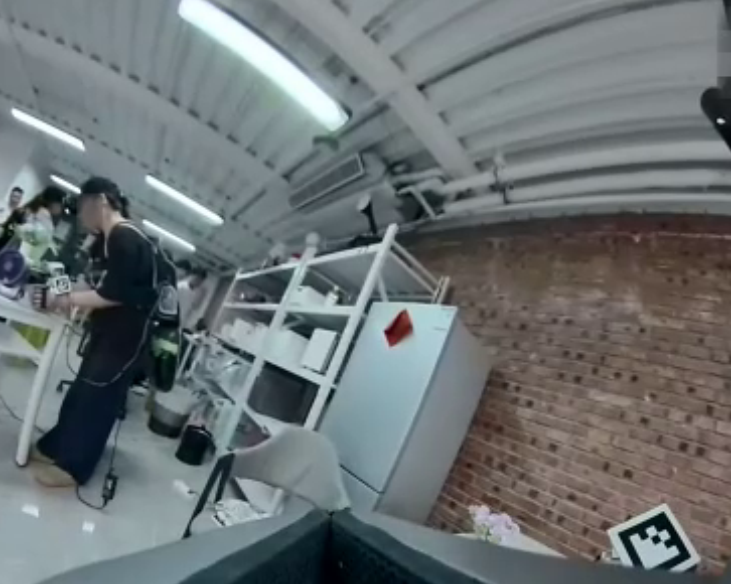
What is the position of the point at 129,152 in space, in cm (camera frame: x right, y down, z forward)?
(-319.7, -216.0, 352.1)

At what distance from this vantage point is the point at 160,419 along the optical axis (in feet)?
6.61

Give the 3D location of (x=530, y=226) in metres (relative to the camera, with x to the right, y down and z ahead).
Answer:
(1.137, -0.480, 2.052)

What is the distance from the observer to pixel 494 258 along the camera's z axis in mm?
2117

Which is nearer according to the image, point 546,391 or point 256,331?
point 546,391

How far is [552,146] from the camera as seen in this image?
6.251 ft

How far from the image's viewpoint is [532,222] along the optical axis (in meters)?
2.06

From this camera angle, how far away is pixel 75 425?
0.92 metres

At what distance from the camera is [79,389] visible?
0.97 m

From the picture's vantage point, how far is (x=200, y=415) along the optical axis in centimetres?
233.1

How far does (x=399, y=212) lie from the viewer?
8.864 feet

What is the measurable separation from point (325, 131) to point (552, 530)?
3.14 meters

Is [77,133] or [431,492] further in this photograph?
[77,133]

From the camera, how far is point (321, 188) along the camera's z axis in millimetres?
2868

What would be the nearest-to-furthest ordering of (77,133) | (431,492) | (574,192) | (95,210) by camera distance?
(95,210)
(431,492)
(574,192)
(77,133)

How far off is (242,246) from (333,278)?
309.7 centimetres

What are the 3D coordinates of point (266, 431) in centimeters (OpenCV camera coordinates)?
(-59.9, 84.6, 164.9)

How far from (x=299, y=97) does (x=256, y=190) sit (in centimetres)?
210.6

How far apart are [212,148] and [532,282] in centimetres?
330.3

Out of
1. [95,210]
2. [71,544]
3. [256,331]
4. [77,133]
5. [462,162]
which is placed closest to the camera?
[71,544]

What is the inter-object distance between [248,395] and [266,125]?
2.46 m

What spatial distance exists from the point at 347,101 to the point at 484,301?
174.6cm

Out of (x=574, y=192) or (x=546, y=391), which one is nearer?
(x=546, y=391)
